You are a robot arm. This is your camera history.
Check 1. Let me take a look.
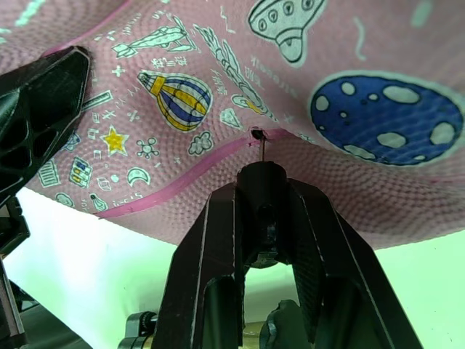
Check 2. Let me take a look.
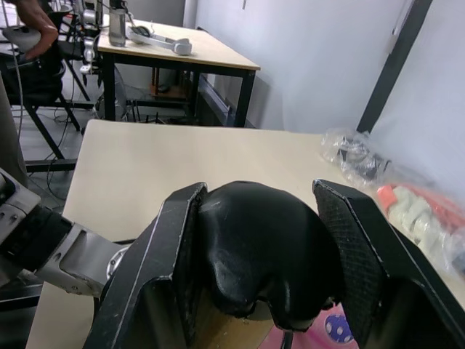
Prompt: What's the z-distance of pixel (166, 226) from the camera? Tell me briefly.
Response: 6.8 cm or so.

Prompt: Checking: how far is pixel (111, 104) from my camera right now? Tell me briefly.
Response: 124.7 cm from the camera.

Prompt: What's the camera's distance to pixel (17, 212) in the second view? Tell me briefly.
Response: Around 26.1 cm.

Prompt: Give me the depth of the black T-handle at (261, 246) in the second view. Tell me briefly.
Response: Estimated at 6.8 cm.

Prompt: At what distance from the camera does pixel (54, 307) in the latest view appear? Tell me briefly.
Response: Approximately 30.9 cm.

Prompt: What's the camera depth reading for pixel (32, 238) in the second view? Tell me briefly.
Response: The camera is 26.5 cm from pixel (32, 238) in the second view.

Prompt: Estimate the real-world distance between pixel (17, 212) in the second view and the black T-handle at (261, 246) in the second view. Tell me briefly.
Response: approx 28.4 cm

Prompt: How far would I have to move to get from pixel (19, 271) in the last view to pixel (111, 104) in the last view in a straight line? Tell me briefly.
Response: Around 109.9 cm.

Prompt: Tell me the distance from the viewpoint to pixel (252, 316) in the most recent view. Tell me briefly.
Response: Close to 6.8 cm.

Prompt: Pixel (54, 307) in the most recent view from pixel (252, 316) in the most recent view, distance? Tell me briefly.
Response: About 33.3 cm apart.

